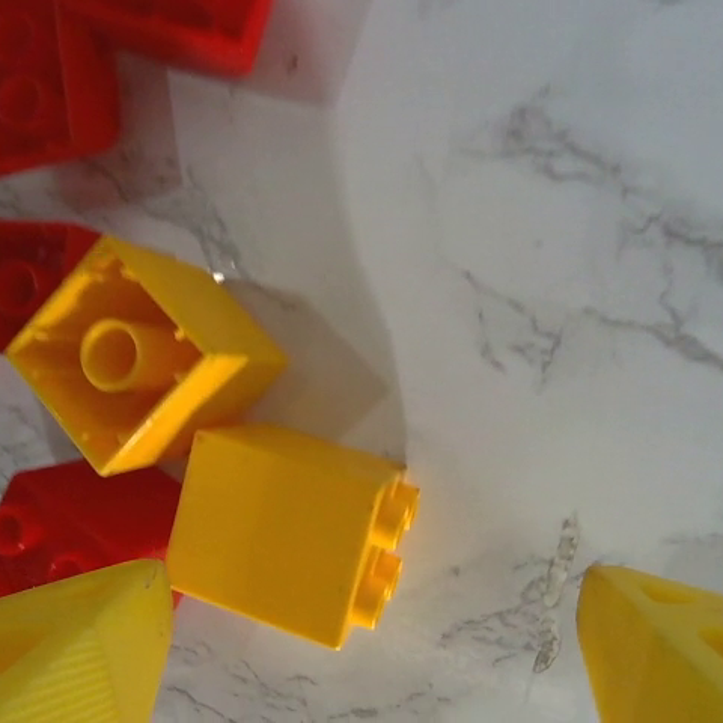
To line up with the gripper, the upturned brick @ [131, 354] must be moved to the right in this image.
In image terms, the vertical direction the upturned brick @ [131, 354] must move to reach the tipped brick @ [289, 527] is down.
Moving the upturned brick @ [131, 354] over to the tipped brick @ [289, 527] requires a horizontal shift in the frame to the right.
